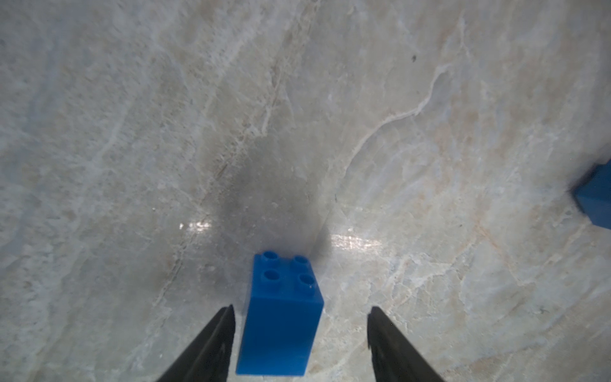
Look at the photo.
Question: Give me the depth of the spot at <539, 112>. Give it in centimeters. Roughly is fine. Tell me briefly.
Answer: Depth: 12 centimeters.

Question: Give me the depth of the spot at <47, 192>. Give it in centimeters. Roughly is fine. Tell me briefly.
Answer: Depth: 9 centimeters.

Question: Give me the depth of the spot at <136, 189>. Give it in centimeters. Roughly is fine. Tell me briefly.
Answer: Depth: 10 centimeters.

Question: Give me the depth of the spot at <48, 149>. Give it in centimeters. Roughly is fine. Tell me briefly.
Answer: Depth: 9 centimeters.

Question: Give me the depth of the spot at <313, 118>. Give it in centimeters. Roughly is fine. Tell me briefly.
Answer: Depth: 10 centimeters.

